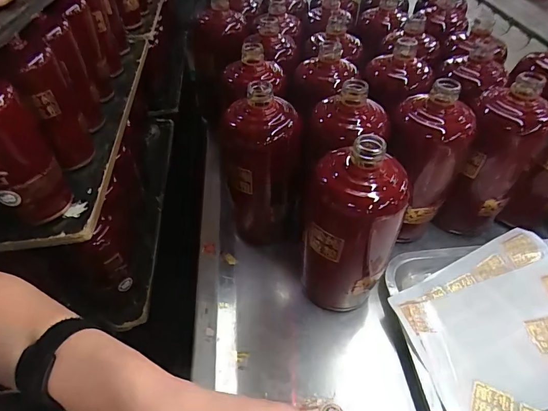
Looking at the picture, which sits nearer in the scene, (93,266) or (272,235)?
(272,235)

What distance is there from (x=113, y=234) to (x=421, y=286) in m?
0.40

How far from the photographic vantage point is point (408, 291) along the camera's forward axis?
407mm

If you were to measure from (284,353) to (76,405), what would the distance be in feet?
0.62

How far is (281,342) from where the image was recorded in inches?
14.74

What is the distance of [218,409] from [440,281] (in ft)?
1.00

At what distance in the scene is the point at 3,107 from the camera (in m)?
0.37

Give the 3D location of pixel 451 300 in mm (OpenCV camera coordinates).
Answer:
(188, 100, 403)

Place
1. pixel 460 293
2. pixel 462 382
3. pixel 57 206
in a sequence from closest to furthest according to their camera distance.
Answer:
pixel 462 382 → pixel 460 293 → pixel 57 206

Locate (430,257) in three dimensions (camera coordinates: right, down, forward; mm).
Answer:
(176, 59, 428)

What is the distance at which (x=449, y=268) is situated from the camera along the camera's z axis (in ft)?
1.39

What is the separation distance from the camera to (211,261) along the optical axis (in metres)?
0.43

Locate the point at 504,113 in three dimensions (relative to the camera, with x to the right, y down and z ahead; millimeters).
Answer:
(234, -94, 390)

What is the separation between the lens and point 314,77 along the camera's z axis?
43.9 centimetres

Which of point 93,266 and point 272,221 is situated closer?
point 272,221

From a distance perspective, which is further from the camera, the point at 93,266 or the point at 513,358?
the point at 93,266

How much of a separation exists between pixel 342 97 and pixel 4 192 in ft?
1.22

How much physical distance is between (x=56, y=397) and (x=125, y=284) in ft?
1.02

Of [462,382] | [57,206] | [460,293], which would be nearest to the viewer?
[462,382]

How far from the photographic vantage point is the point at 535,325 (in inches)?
15.22

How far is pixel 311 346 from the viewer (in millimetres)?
369

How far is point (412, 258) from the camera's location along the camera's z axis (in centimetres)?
42.6

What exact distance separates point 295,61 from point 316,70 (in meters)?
0.05
